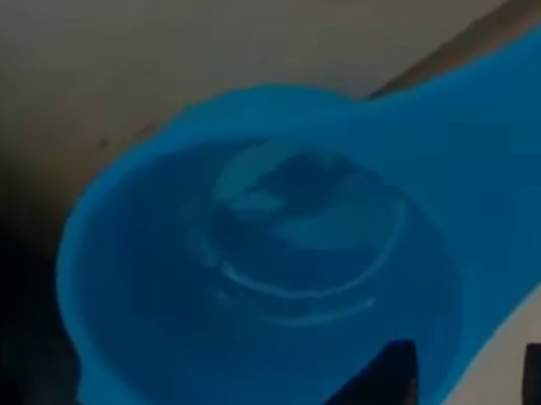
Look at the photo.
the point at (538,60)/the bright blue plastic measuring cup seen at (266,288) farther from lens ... the bright blue plastic measuring cup seen at (266,288)
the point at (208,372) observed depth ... 13.9 cm
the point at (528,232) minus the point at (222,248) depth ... -5.3 cm
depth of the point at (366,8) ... 12.7 cm
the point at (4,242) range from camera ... 14.4 cm
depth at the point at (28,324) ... 14.8 cm
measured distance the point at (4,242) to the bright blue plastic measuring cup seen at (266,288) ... 5.3 cm
